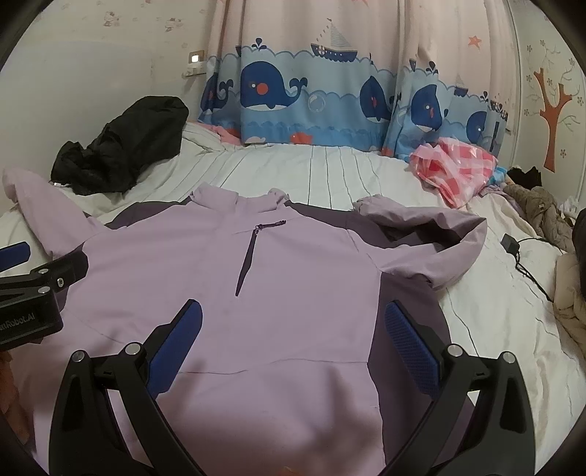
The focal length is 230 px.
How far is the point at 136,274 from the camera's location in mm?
245

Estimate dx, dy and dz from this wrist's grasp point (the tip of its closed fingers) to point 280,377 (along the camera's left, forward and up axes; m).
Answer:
(0.010, 0.022, -0.071)

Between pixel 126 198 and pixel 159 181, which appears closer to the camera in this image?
pixel 126 198

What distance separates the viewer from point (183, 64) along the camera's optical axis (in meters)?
0.83

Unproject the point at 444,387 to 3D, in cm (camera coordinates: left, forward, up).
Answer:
(-4.7, 4.6, -4.6)

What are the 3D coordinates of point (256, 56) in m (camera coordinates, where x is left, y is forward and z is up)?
(0.148, 0.712, 0.763)

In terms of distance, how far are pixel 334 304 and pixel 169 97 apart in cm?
94.5

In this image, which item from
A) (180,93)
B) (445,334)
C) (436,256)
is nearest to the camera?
(445,334)

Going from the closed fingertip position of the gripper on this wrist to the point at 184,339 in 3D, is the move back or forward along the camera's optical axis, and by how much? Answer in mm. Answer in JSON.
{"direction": "back", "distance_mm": 40}

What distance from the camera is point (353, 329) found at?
196mm

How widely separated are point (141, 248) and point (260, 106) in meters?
0.79

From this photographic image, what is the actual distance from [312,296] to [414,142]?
2.822 feet

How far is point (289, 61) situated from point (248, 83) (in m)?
0.20

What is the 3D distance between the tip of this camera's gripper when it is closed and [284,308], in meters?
0.10

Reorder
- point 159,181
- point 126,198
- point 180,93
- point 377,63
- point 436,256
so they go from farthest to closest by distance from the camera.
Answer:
point 180,93 → point 377,63 → point 159,181 → point 126,198 → point 436,256

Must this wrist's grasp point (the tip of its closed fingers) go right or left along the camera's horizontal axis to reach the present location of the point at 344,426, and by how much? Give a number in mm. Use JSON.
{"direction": "right", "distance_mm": 37}

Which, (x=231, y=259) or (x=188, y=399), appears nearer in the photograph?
(x=188, y=399)

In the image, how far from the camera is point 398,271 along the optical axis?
0.775 feet

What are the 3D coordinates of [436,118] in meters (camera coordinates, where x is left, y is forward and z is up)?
(-0.620, 0.718, 0.517)

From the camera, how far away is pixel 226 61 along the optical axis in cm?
74.4

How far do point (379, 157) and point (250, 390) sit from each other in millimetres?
832

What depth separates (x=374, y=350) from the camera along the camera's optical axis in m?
0.18

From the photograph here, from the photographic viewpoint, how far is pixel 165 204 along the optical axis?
40.3cm

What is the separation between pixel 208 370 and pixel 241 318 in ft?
0.22

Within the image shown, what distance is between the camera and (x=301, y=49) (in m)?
0.70

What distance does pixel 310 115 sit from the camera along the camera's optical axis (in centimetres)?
85.8
